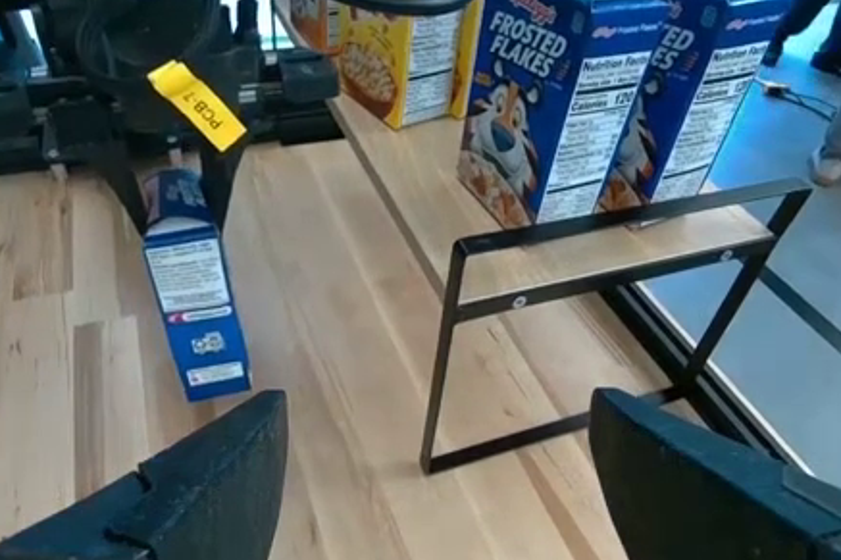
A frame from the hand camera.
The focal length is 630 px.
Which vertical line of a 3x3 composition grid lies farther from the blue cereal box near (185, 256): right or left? right
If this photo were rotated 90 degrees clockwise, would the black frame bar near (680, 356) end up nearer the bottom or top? bottom
